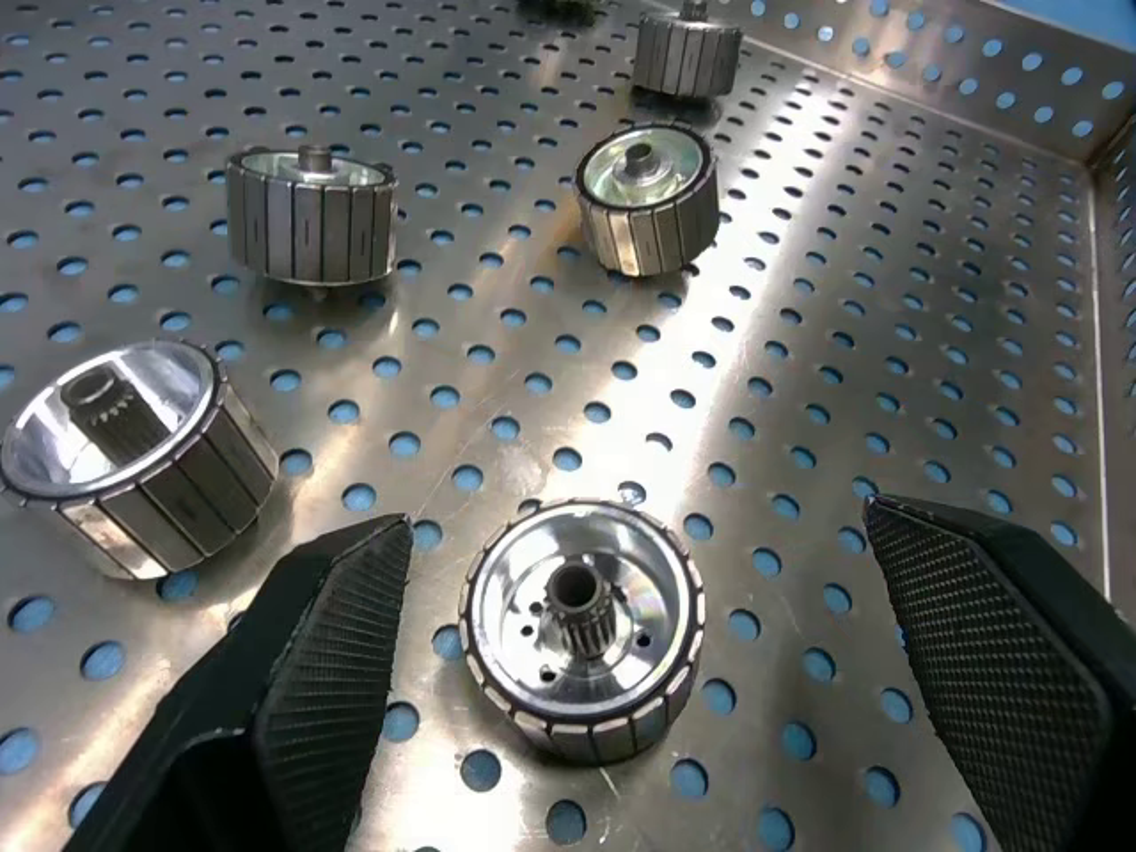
The metal roller seen at (309, 208) is approximately 1.3 inches in width.
